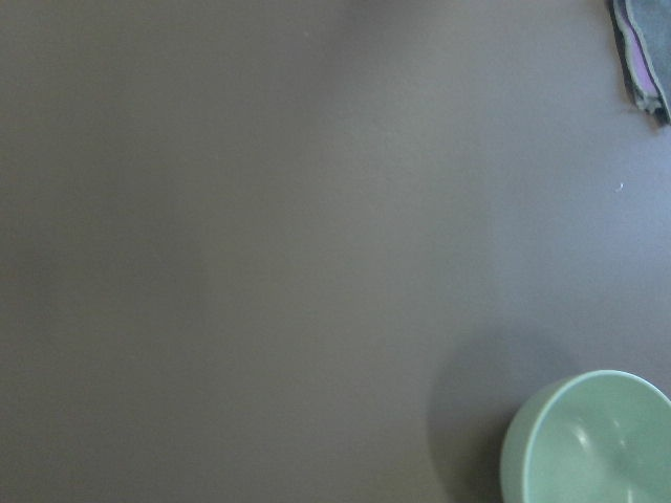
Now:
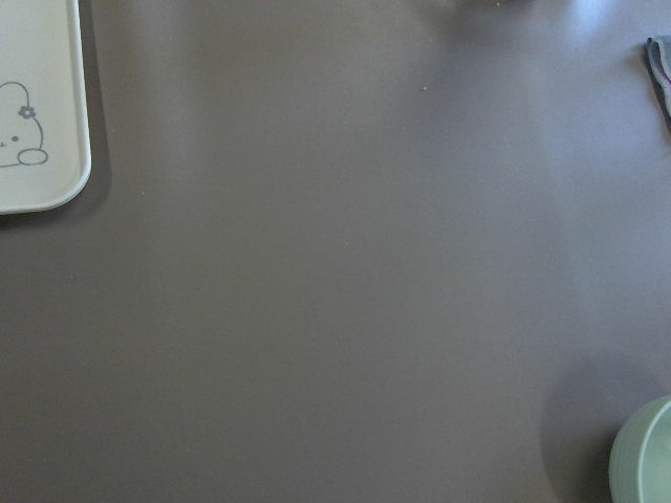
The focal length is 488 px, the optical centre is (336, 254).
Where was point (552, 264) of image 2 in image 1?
[466, 215]
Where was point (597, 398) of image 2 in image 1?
[500, 373]
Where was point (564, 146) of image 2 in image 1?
[500, 85]
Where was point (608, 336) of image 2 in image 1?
[523, 304]
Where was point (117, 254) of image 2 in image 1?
out of view
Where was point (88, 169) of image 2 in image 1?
out of view
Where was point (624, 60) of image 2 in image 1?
[584, 2]
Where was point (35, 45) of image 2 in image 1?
out of view
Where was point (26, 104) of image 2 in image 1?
out of view
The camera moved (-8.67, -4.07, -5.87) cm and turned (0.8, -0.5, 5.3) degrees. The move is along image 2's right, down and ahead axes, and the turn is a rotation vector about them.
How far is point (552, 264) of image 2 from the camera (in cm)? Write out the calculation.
Match in image 1: (466, 215)
Lens distortion: small
With the camera's turn undone = (466, 215) rotated by (-0.8, 0.5, -5.3) degrees = (467, 210)
Shift in x = 467 - 552 = -85 px
Pixels from centre = 467 - 336 = 131 px
Depth = (focal length * move right - pixels from centre * move ahead) / shift = (488 * (-8.67) - 131 * (-5.87)) / (-85) = (-4230.96 - (-768.97)) / (-85) = -3461.99 / (-85) = 40.7 cm
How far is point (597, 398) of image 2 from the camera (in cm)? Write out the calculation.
Match in image 1: (500, 373)
Lens distortion: small
With the camera's turn undone = (500, 373) rotated by (-0.8, 0.5, -5.3) degrees = (516, 365)
Shift in x = 516 - 597 = -81 px
Pixels from centre = 516 - 336 = 180 px
Depth = (focal length * move right - pixels from centre * move ahead) / shift = (488 * (-8.67) - 180 * (-5.87)) / (-81) = (-4230.96 - (-1056.6)) / (-81) = -3174.36 / (-81) = 39.2 cm
